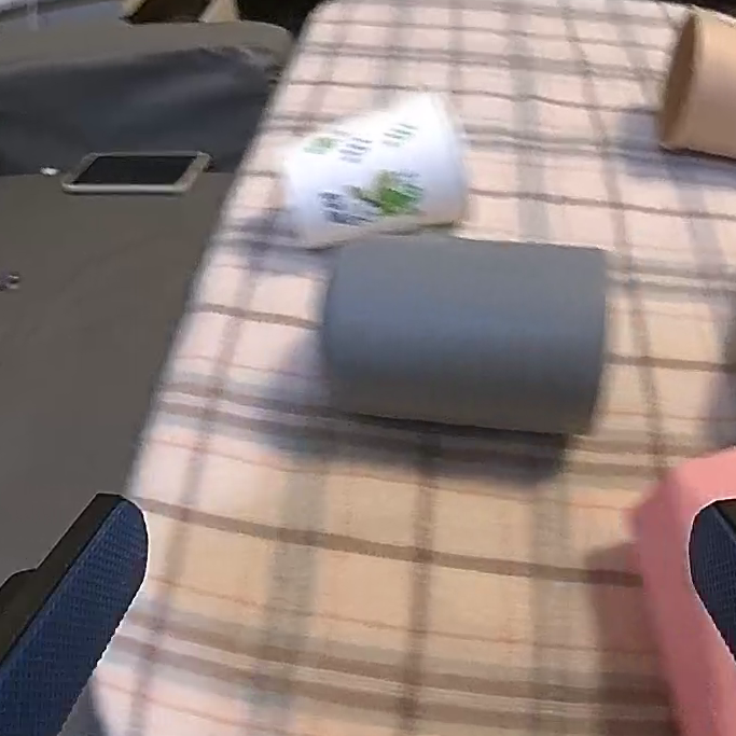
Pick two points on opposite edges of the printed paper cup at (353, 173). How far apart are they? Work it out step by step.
Real size ≈ 8.6 cm
Edges: (278, 187), (463, 155)
Size in the image = √((463 - 278)² + (187 - 155)²) = 188 px
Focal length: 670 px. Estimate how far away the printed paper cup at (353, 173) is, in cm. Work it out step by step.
Depth = focal length · real size / size in the image = 670 · 8.6 / 188 = 30.6 cm
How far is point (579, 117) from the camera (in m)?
0.407
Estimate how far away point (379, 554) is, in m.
0.230
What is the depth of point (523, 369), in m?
0.218
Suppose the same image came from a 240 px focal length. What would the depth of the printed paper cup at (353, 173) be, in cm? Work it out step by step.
Depth = focal length · real size / size in the image = 240 · 8.6 / 188 = 11.0 cm
